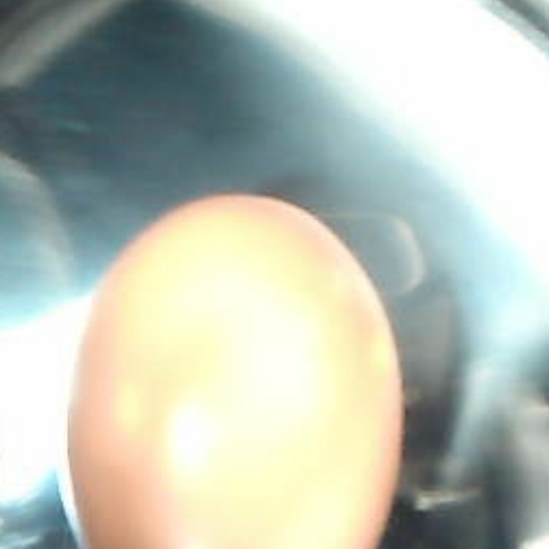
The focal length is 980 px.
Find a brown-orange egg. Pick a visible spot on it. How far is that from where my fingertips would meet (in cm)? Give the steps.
Where the fingertips would meet: at (282, 426), depth ≈ 13.4 cm
Brown-orange egg: at (234, 423), depth ≈ 11.8 cm
Ahead = object depth − fingertip depth = 11.8 − 13.4 = -1.6 cm
Right of the fingertips ≈ -0.6 cm
Down from the fingertips ≈ -0.3 cm
Straight-line distance = √(ahead² + right² + down²) = √((-1.6)² + (-0.6)² + (-0.3)²) = 1.7 cm
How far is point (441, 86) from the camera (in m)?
0.168
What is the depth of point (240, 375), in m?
0.120
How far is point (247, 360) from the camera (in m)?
0.121
